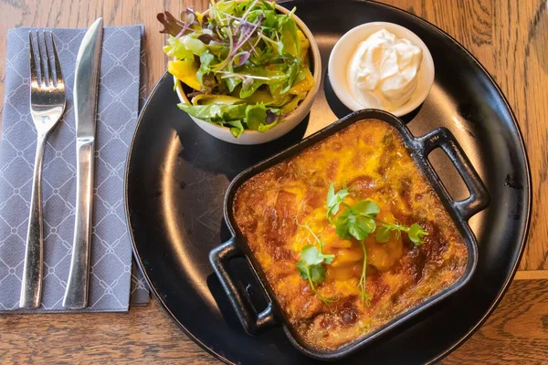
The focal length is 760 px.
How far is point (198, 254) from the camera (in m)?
0.58
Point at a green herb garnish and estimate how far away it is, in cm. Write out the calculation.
Location: (364, 225)
Opposite edges: (327, 199), (419, 245)
Size in pixels = sqrt((419 - 327)^2 + (245 - 199)^2) = 103 px
Actual size: about 7.0 cm
Depth = focal length * actual size / size in pixels = 760 * 7.0 / 103 = 51.7 cm
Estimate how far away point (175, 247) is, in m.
0.58
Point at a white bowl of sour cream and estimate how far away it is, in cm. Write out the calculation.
Location: (381, 68)
Opposite edges: (329, 60), (433, 77)
Size in pixels = sqrt((433 - 329)^2 + (77 - 60)^2) = 105 px
Actual size: about 7.9 cm
Depth = focal length * actual size / size in pixels = 760 * 7.9 / 105 = 57.2 cm
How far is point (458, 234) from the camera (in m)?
0.53
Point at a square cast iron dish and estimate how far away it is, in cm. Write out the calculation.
Location: (434, 181)
Opposite edges: (228, 296), (469, 161)
Size in pixels = sqrt((469 - 228)^2 + (296 - 161)^2) = 276 px
Actual size: about 19.2 cm
Depth = focal length * actual size / size in pixels = 760 * 19.2 / 276 = 52.9 cm
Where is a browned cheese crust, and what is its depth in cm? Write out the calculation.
Location: (387, 262)
Opposite edges: (265, 171), (429, 297)
Size in pixels = sqrt((429 - 265)^2 + (297 - 171)^2) = 207 px
Actual size: about 14.7 cm
Depth = focal length * actual size / size in pixels = 760 * 14.7 / 207 = 54.0 cm
